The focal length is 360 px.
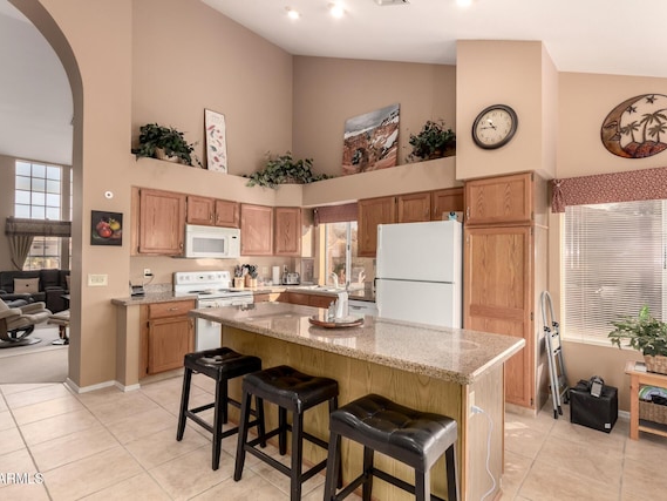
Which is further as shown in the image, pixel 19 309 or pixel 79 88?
pixel 19 309

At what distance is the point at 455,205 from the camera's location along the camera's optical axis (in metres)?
3.99

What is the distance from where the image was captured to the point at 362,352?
5.77ft

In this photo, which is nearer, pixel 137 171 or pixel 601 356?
pixel 601 356

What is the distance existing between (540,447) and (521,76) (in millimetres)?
3087

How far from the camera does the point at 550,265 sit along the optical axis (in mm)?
3679

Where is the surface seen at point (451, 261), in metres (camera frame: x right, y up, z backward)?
(1.13, -0.10, -3.47)

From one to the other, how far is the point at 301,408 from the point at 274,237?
12.8ft

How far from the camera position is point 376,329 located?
2309mm

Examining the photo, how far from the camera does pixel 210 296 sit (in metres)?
4.35

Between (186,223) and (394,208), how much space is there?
8.49 ft

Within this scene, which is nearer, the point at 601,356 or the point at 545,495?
the point at 545,495

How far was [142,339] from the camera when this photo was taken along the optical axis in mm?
3808

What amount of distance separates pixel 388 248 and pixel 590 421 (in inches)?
89.6

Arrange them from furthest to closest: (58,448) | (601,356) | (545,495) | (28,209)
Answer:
(28,209)
(601,356)
(58,448)
(545,495)

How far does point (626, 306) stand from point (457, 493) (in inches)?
110

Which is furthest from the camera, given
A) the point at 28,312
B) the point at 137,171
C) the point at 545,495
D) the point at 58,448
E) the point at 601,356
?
the point at 28,312

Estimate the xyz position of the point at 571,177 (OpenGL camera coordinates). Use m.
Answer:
(2.30, 0.70, -3.51)

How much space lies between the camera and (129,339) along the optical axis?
12.2ft

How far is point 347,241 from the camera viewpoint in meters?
5.53

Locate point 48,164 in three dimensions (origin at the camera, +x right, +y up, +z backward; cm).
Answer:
(-797, 239, -1024)

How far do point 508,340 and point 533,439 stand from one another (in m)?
1.41

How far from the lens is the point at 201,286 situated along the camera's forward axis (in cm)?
491
